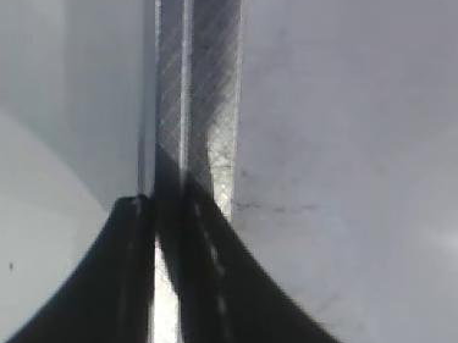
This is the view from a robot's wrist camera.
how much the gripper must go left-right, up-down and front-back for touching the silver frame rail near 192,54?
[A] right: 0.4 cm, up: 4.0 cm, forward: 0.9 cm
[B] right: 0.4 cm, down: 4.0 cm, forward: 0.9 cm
[A] right: 0.4 cm, up: 4.0 cm, forward: 0.9 cm
